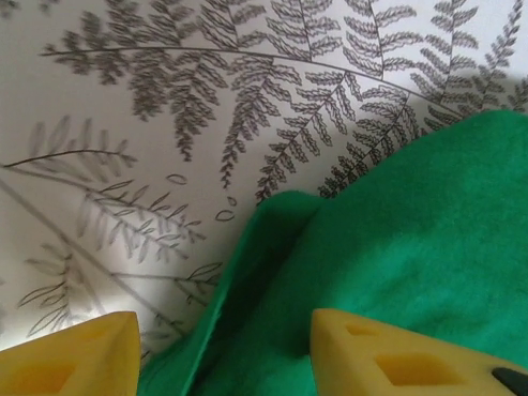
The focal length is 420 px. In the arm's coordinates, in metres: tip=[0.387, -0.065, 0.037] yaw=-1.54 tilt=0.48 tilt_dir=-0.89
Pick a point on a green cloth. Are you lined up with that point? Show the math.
Green cloth: at (436, 247)
Where the gripper would land: (209, 308)
Error right in the picture ≈ 0.053 m
Error up in the picture ≈ 0.014 m
Picture right, in the arm's axes = (cos(yaw), sin(yaw)) = (cos(-1.54), sin(-1.54)) = (0.031, -1.000)
Picture up, in the arm's axes = (-sin(yaw), cos(yaw)) = (1.000, 0.031)
Move = error right × picture right + error up × picture up = 0.053 × (0.031, -1.000) + 0.014 × (1.000, 0.031) = (0.016, -0.053) m
Target = tip + move = (0.387, -0.065) + (0.016, -0.053) = (0.403, -0.118) m
Distance to move = √(0.016² + (-0.053)²) = 0.055 m
Lined up (within 0.02 m)? 0.055 ≥ 0.02, so no
